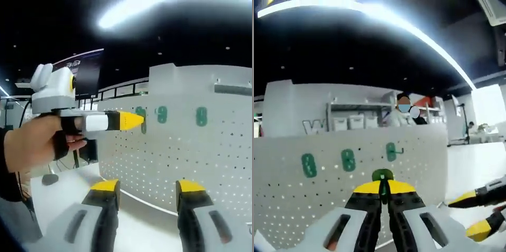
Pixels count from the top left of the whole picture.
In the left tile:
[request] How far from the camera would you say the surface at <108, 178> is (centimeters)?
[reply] ~46.9 cm.
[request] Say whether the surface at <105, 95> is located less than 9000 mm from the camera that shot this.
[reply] Yep.
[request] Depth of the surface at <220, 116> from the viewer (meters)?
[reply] ~0.176 m.
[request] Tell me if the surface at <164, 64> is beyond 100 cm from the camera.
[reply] Yep.
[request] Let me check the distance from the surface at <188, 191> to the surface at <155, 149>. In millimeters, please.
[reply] ~233 mm.
